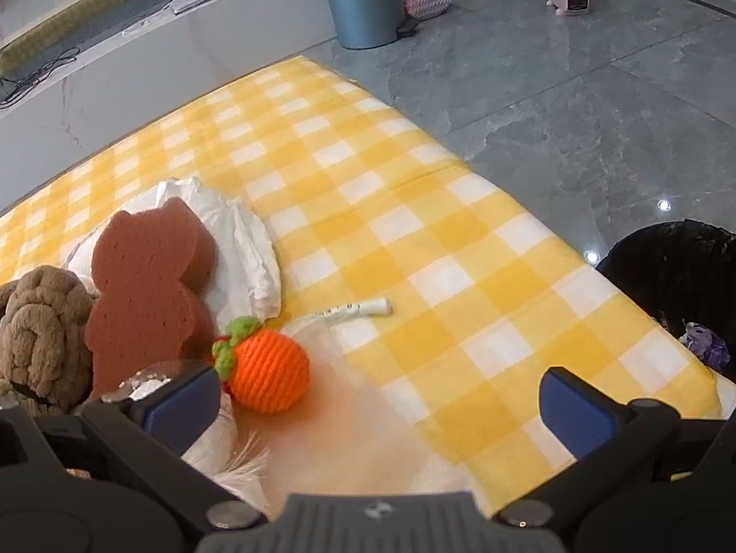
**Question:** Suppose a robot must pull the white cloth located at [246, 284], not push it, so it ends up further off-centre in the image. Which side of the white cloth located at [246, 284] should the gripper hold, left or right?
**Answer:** left

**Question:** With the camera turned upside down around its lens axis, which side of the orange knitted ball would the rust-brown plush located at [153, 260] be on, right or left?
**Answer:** right

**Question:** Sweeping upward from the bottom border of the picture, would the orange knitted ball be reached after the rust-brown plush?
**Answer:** no

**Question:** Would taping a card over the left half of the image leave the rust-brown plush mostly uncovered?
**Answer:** no

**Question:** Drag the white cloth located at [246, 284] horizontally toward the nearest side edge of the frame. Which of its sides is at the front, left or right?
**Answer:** left

